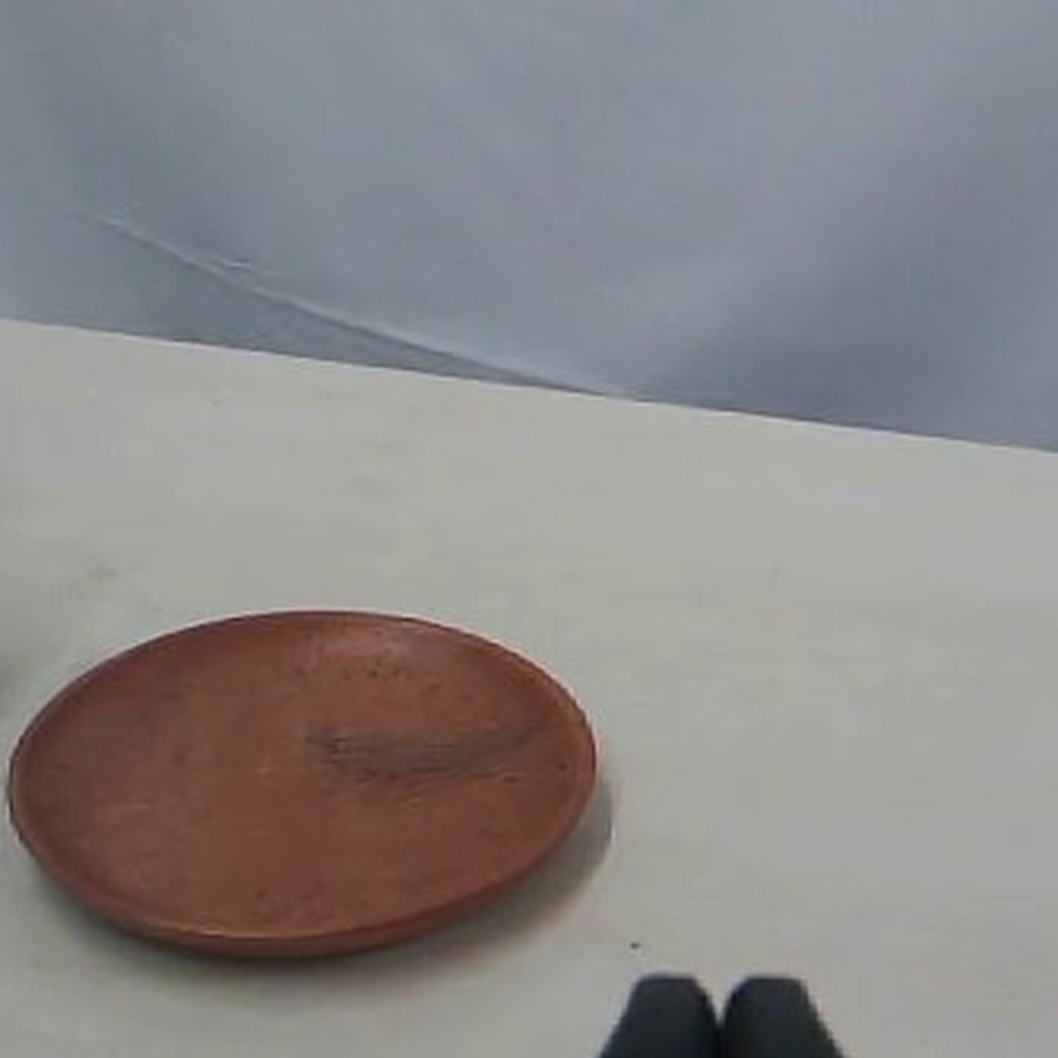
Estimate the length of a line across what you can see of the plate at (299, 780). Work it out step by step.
Actual span ≈ 15.2 cm
Edges: (7, 785), (597, 785)
Apparent span = 597 - 7 = 590 px
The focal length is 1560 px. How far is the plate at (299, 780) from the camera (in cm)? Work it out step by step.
Distance from the camera = focal length · actual span / apparent span = 1560 · 15.2 / 590 = 40.2 cm
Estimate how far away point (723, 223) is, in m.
0.707
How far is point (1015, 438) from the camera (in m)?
0.737
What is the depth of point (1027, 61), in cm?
64.3
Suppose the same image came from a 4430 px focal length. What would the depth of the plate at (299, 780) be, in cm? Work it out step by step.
Distance from the camera = focal length · actual span / apparent span = 4430 · 15.2 / 590 = 114.1 cm
